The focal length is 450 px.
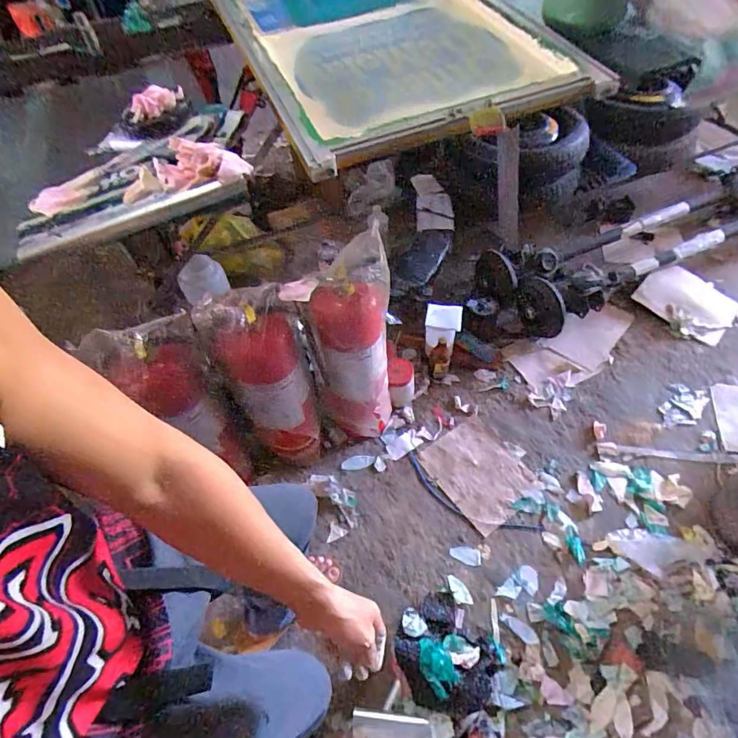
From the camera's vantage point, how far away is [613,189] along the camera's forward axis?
83.41 inches

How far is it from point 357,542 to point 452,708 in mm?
419

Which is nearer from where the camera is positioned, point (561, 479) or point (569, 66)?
point (569, 66)

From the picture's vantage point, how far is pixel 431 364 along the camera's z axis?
146.1 cm

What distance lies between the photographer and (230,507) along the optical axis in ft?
1.392

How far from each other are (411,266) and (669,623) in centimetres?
124.0

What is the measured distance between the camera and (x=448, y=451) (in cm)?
134.4

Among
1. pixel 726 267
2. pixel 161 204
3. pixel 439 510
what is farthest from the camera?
pixel 726 267

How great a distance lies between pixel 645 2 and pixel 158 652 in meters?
1.477

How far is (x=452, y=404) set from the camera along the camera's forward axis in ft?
4.794

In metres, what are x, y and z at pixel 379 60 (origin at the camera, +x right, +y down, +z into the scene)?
(0.019, -0.579, 0.842)

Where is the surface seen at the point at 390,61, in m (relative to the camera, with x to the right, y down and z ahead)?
(0.040, -0.578, 0.841)

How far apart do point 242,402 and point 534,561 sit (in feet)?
2.755

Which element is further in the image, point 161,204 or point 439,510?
point 439,510

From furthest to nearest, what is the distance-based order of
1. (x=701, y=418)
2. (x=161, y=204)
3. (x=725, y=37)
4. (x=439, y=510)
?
(x=701, y=418)
(x=439, y=510)
(x=725, y=37)
(x=161, y=204)

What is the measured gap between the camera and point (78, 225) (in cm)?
64.4

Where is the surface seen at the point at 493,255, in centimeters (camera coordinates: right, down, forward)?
(43.2, -39.4, 155.3)

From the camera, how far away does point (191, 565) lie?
0.606 metres

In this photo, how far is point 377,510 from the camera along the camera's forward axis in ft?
4.124

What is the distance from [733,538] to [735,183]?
1669mm

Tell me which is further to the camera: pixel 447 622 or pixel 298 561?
pixel 447 622

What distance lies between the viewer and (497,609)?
1069mm

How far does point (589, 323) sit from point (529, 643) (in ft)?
3.482
